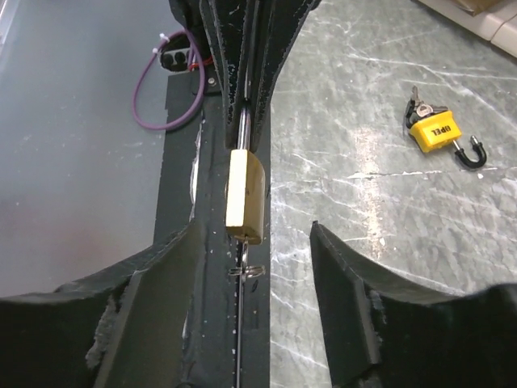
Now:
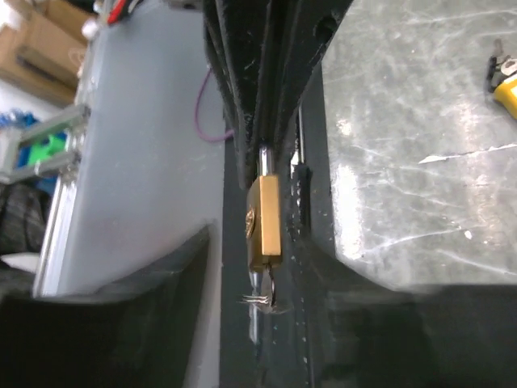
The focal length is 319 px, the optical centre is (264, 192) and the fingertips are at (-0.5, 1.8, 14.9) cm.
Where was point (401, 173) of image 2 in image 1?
[333, 184]
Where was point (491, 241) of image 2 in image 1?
[399, 248]
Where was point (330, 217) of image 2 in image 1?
[268, 218]
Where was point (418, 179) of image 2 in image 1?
[347, 192]
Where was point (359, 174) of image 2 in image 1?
[297, 181]
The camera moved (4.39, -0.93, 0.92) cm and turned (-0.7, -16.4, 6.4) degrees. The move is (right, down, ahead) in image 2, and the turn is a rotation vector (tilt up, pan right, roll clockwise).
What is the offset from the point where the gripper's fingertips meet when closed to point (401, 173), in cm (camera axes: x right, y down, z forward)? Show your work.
Same point in image 1: (333, 184)
Lens distortion: small
Without the rotation = (333, 184) rotated by (0.7, 16.4, -6.4) degrees = (436, 165)
Disparity in x = 436 - 401 = 35 px
Pixels from centre = 436 - 264 = 172 px
Depth = (focal length · move right - pixels from centre · move ahead) / disparity = (319 · 4.39 - 172 · 0.92) / 35 = (1400.41 - 158.24) / 35 = 1242.17 / 35 = 35.5 cm
Right of the camera = (x - centre x) · depth / focal length = (401 - 264) · 35.5 / 319 = 15.2 cm
Down from the camera = (y - centre y) · depth / focal length = (173 - 192) · 35.5 / 319 = -2.1 cm
Offset = (right, down, depth) - fingertips = (15.2, -2.1, 35.5) - (-0.5, 1.8, 14.9) = (15.7, -3.9, 20.6) cm
Between the fingers? no
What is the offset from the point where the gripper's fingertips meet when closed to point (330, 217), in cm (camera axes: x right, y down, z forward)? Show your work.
Same point in image 1: (268, 218)
Lens distortion: small
Without the rotation = (268, 218) rotated by (0.7, 16.4, -6.4) degrees = (365, 209)
Disparity in x = 365 - 330 = 35 px
Pixels from centre = 365 - 264 = 101 px
Depth = (focal length · move right - pixels from centre · move ahead) / disparity = (319 · 4.39 - 101 · 0.92) / 35 = (1400.41 - 92.92) / 35 = 1307.49 / 35 = 37.4 cm
Right of the camera = (x - centre x) · depth / focal length = (330 - 264) · 37.4 / 319 = 7.7 cm
Down from the camera = (y - centre y) · depth / focal length = (217 - 192) · 37.4 / 319 = 2.9 cm
Offset = (right, down, depth) - fingertips = (7.7, 2.9, 37.4) - (-0.5, 1.8, 14.9) = (8.2, 1.1, 22.5) cm
Between the fingers? no
